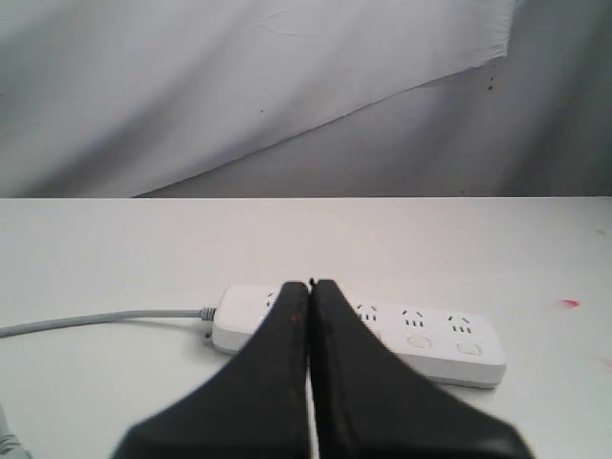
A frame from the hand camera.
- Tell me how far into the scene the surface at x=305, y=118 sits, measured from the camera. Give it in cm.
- Looks like 76 centimetres.
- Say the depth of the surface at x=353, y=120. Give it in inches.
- It's 30 inches away.
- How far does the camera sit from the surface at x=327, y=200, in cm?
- Its depth is about 71 centimetres.
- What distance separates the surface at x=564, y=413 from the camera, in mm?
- 379 millimetres or so.
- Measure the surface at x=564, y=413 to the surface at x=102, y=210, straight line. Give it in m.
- Close to 0.53 metres.
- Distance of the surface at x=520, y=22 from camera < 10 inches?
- no
